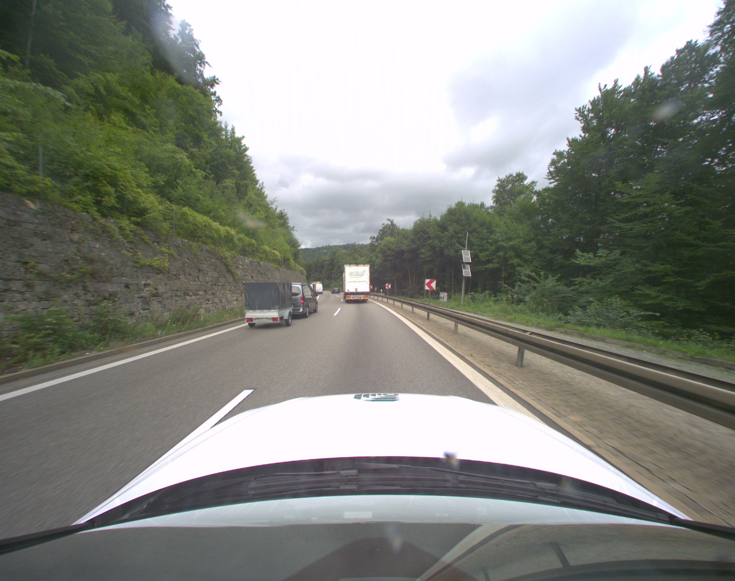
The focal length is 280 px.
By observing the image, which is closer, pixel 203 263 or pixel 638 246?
pixel 203 263

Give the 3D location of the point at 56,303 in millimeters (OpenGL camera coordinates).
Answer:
(-7393, -343, -6427)

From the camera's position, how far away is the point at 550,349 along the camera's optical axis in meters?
4.59

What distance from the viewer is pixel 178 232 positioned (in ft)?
41.8

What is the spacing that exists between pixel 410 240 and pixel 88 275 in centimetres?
4503

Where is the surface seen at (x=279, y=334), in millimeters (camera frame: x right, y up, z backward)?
(-3303, -1585, -9759)

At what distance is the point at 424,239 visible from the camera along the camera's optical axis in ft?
147

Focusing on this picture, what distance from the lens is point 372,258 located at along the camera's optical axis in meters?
78.7

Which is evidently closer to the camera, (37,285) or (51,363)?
(51,363)

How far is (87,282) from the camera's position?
25.0 ft

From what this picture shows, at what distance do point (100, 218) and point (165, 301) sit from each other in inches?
130

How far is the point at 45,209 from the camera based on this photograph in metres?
7.10

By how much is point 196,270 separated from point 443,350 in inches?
472

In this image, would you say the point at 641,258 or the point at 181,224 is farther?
the point at 641,258

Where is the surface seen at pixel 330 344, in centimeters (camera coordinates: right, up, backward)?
(-118, -155, -778)

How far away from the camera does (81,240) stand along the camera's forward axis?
25.5 ft

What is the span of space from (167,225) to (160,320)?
4441mm

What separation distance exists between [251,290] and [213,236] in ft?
27.2

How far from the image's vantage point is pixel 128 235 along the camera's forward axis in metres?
9.38

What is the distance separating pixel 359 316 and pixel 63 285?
11.4m

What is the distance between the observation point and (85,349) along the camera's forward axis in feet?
22.2

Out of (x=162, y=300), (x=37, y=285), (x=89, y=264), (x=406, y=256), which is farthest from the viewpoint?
(x=406, y=256)

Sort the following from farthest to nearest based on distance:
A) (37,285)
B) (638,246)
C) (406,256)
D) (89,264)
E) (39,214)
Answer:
(406,256) > (638,246) > (89,264) > (39,214) > (37,285)
